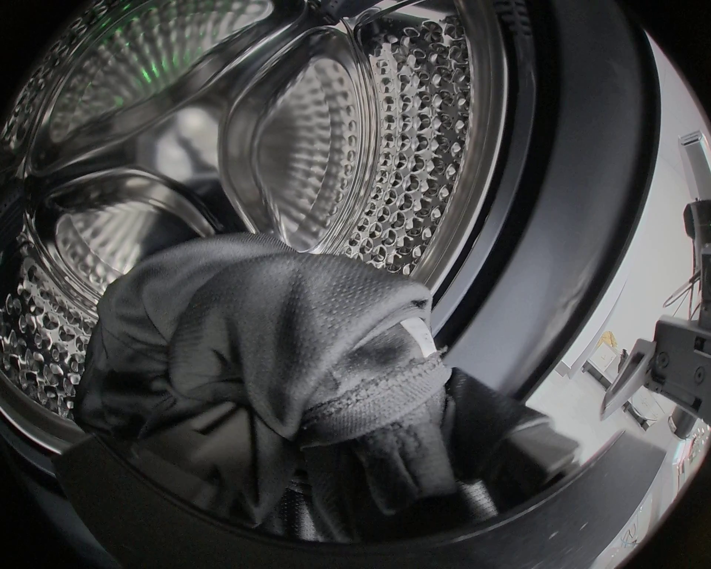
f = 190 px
**How far away does the spot at (338, 109) sit from the point where this was shot? No need to be exact. Spell it out.**
twenty-one centimetres

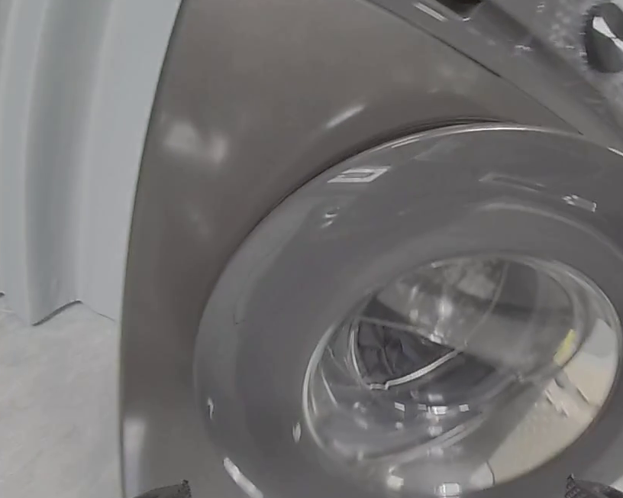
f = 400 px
**How far away does the spot at (322, 486) sit from the point where this was shot? No need to be exact. Spell it out.**
thirty-seven centimetres

